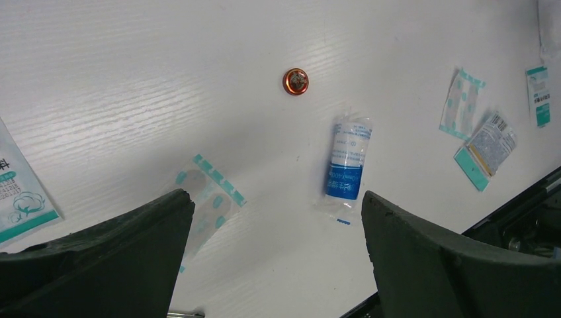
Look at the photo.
The point at 243,259 and the point at 530,75 differ in depth, and the closer of them is the point at 243,259.
The distance between the camera and the point at 397,125 comes out to 34.6 cm.
The camera's distance to the point at 544,136 is greater than its distance to the point at 20,88 by 27.3 cm.
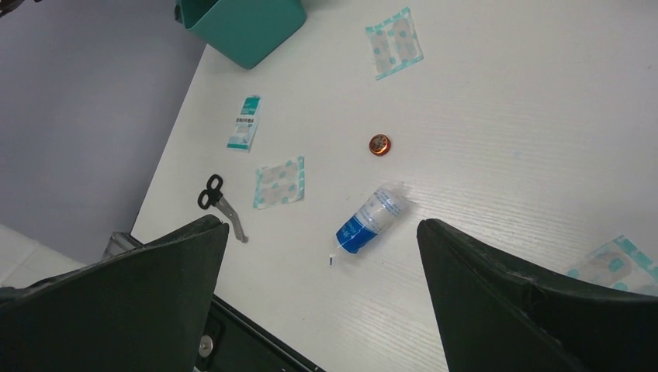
The point at 298,242 and the point at 436,287 differ in depth, and the closer of them is the point at 436,287.
The distance between the camera and the point at 412,173 comes out to 38.0 cm.
The camera's distance to the point at 49,108 is greater than its distance to the point at 306,125 by 7.6 cm.
